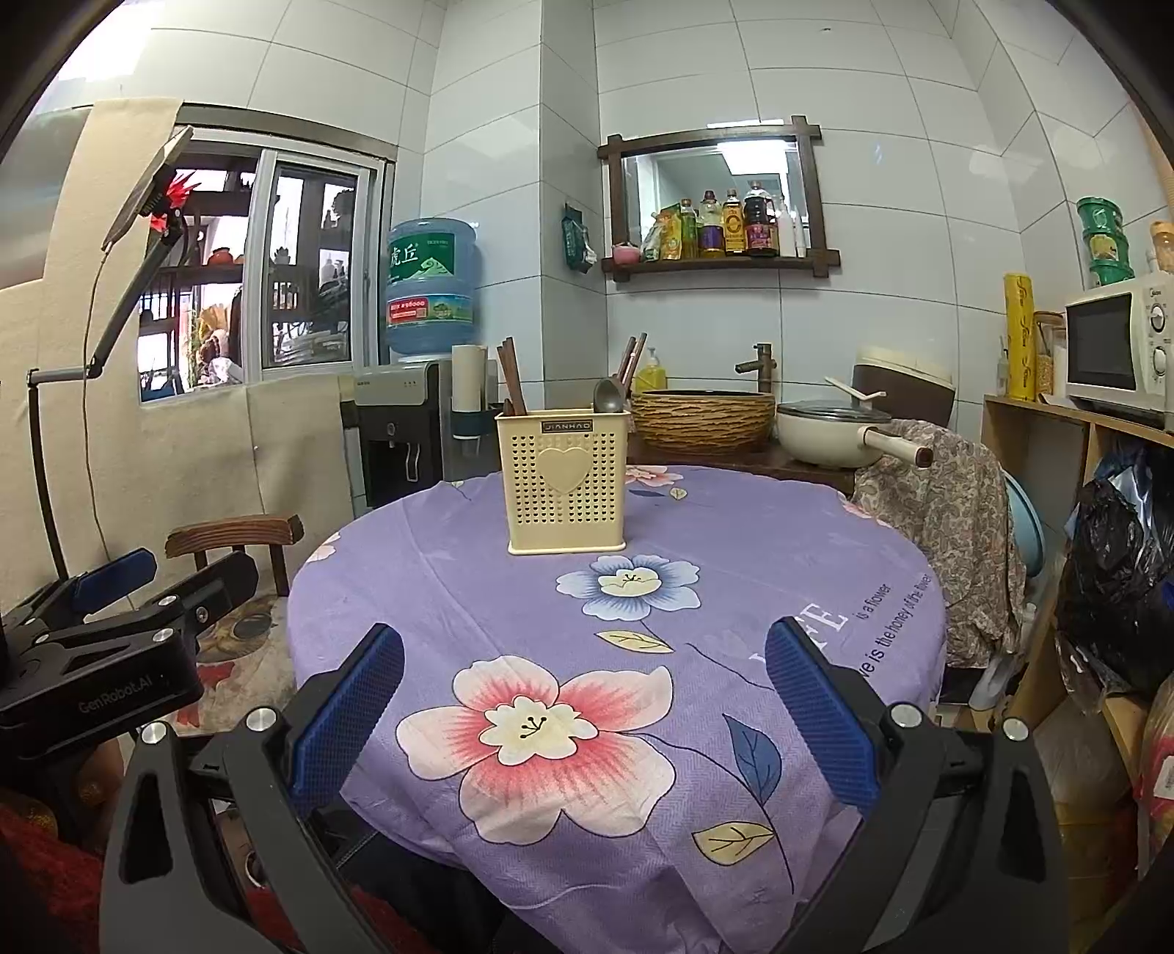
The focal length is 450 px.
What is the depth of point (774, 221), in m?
1.066
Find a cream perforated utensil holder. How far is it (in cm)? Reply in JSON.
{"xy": [564, 461], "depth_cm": 47.8}
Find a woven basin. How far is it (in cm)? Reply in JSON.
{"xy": [690, 422], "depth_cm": 101.6}
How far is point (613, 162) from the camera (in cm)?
127.9
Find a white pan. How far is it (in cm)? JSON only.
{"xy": [817, 432], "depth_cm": 85.2}
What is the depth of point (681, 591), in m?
0.404
